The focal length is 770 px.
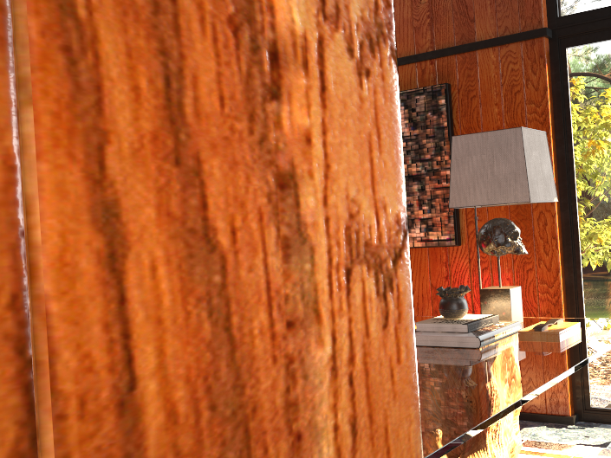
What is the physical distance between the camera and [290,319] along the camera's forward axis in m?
0.21

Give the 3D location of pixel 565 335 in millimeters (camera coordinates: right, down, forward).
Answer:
(845, 346, 2513)

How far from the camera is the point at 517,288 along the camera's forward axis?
2.96 m

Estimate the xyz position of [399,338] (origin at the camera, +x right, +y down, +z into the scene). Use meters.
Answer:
(0.03, 0.04, 0.26)

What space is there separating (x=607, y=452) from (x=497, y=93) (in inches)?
71.3

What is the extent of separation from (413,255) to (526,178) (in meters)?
1.59

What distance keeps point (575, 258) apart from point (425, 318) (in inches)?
40.8

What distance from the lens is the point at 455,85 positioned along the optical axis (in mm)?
4118

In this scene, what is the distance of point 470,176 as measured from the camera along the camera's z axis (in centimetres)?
288

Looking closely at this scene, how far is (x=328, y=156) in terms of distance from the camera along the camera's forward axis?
0.74ft

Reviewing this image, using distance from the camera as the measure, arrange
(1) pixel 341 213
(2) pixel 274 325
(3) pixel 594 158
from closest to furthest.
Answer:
1. (2) pixel 274 325
2. (1) pixel 341 213
3. (3) pixel 594 158

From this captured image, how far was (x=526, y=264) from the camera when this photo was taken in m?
3.93

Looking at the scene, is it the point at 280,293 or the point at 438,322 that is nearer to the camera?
the point at 280,293

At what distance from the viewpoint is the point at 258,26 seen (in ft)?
0.66

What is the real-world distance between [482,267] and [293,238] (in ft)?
13.0

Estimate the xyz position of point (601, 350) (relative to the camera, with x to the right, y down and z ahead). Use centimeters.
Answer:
(88, 36, 229)

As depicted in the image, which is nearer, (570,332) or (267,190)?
(267,190)

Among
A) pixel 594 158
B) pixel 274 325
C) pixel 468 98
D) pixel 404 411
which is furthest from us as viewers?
pixel 468 98

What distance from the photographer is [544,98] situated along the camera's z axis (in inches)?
152

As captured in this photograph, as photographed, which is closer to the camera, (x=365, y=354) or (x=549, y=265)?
(x=365, y=354)

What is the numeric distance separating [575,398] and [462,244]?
3.14 ft

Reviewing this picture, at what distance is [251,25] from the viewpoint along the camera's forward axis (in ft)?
0.66

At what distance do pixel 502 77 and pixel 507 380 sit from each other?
2394 mm
